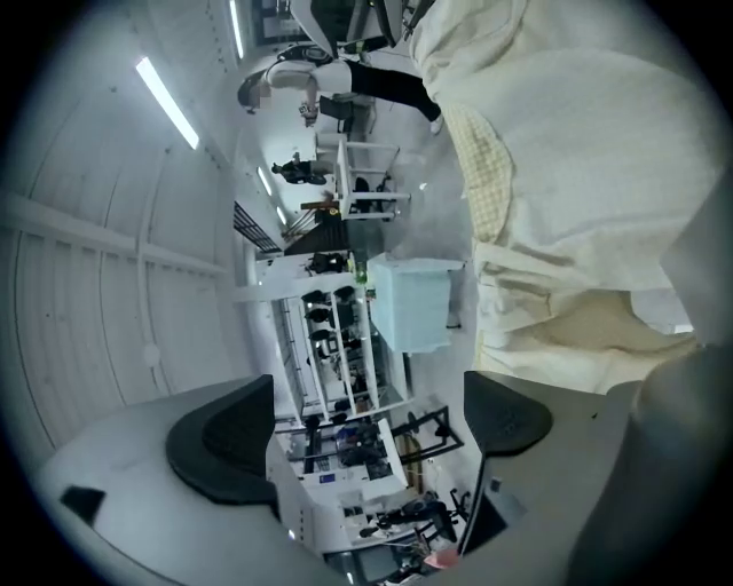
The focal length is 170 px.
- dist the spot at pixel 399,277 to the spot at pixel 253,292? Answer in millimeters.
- I'd say 2509 mm.
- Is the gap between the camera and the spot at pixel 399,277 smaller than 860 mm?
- No
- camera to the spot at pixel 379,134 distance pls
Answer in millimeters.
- The spot at pixel 379,134 sits about 2310 mm away.
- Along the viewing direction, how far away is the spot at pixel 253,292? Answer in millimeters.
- Roughly 2491 mm from the viewpoint.
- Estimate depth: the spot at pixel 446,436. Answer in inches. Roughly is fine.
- Looks like 64 in.
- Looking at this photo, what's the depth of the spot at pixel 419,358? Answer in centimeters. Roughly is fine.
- Its depth is about 230 cm.
